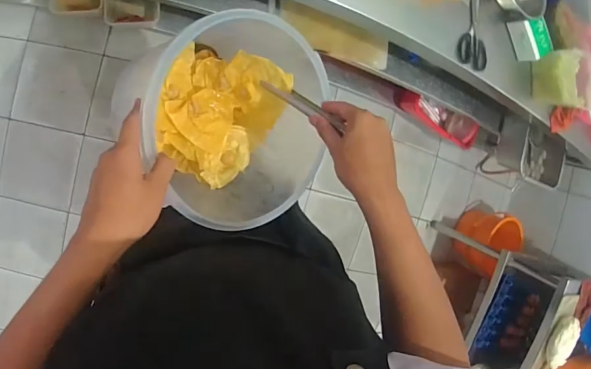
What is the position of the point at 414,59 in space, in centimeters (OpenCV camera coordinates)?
(36.3, -35.5, 111.4)

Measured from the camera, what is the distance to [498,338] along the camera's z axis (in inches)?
54.94

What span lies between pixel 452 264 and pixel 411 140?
663mm

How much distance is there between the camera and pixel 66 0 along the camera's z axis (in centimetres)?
101.9

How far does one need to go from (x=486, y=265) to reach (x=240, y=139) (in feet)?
4.94

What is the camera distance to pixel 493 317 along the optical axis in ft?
4.60

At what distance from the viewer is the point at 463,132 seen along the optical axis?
158.0cm

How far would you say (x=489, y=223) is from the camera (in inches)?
75.85

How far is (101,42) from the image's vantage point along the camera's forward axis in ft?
4.17

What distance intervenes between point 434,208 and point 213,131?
1.60 metres

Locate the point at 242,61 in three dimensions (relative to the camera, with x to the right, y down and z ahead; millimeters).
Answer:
(-77, -195, 619)

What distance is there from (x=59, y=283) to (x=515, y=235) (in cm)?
192.5

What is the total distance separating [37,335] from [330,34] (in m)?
0.95

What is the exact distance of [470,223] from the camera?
1977mm

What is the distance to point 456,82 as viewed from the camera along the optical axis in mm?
1208

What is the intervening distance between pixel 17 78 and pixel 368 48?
122.3 cm

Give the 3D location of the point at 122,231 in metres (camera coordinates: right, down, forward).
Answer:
(-0.166, 0.046, 0.365)

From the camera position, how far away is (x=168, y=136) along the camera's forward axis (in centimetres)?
61.5
